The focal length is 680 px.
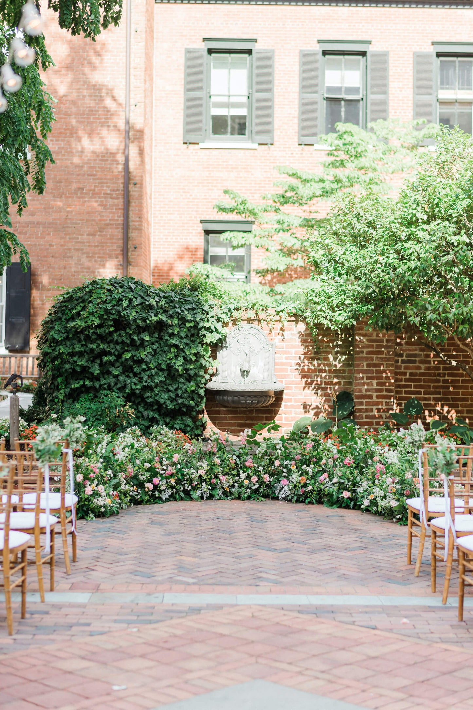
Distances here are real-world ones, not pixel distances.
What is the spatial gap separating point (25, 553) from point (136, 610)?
30.4 inches

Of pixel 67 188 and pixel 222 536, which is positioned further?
pixel 67 188

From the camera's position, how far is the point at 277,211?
40.5ft

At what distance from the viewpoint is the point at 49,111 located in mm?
7969

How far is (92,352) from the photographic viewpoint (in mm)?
9023

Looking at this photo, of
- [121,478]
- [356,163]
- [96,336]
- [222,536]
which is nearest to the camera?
[222,536]

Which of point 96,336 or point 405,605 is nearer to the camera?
point 405,605

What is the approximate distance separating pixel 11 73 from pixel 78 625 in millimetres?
4018

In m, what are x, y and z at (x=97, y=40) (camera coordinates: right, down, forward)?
(-2.62, -5.90, 12.75)

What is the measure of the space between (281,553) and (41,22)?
4.53 m

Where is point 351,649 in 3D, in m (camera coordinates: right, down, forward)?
(0.61, 1.56, 3.59)

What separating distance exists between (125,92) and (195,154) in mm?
1858

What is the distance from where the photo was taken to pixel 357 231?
929 centimetres

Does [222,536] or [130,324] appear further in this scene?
[130,324]

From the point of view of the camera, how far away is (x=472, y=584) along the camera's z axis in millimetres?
3965

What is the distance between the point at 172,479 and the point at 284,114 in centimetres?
901

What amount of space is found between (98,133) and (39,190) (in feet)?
17.1

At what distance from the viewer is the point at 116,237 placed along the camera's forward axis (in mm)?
12867

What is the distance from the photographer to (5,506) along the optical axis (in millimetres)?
3910

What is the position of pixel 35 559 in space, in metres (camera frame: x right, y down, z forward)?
(-1.31, 1.34, 4.44)

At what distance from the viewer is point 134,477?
24.5 ft

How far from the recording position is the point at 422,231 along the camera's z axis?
26.5ft

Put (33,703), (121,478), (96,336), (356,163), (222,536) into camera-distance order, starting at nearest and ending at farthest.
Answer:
(33,703)
(222,536)
(121,478)
(96,336)
(356,163)
